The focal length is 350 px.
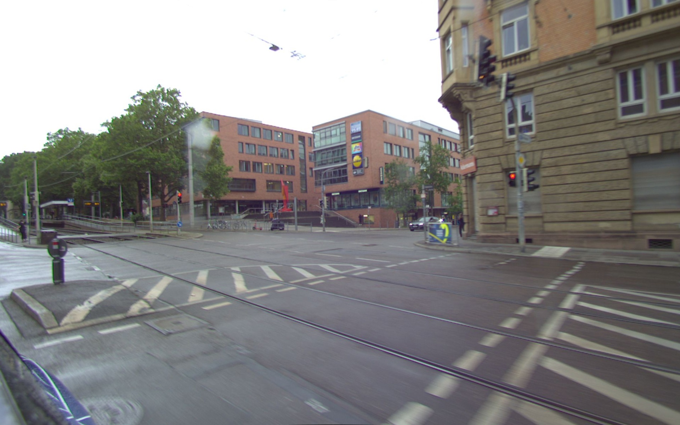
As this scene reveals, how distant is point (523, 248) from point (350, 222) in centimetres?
4290

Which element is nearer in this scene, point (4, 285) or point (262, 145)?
point (4, 285)

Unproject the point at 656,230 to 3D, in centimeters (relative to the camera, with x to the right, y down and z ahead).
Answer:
(1162, 67, 1277)

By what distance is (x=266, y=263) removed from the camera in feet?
40.6

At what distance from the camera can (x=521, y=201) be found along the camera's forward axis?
16005 mm

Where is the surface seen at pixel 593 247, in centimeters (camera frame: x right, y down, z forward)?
(1018, 136, 1391)

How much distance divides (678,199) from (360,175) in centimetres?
4171

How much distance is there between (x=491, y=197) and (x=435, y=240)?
10.7 ft

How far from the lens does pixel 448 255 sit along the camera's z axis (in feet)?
44.7

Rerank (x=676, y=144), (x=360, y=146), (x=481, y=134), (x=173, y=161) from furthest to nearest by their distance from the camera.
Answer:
(x=360, y=146) → (x=173, y=161) → (x=481, y=134) → (x=676, y=144)

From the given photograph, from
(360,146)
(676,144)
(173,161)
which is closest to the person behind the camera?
(676,144)

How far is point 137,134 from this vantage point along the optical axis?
39.3 meters

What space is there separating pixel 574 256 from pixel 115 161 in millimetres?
42954

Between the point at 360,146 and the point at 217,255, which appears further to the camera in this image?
the point at 360,146

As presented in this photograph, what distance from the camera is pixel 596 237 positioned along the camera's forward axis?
45.4 feet

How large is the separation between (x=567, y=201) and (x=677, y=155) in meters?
3.63

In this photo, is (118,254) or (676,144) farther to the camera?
(118,254)

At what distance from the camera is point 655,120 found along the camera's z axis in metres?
12.8

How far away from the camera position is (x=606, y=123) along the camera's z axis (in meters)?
13.6

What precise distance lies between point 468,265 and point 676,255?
706 cm

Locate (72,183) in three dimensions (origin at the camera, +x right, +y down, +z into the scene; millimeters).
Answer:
(-50847, -5142, 68585)

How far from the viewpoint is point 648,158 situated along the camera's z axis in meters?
13.1

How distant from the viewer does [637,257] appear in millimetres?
11564
